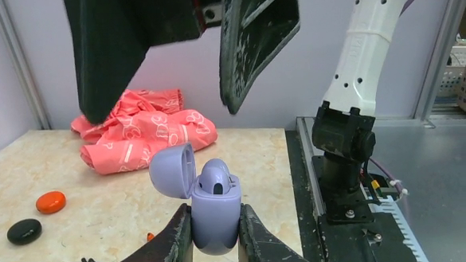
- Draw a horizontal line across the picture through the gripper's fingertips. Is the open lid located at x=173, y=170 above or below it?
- above
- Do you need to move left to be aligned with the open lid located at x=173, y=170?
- yes
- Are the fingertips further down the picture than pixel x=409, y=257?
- no
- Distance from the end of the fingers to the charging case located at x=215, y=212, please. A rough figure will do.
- about 3 centimeters
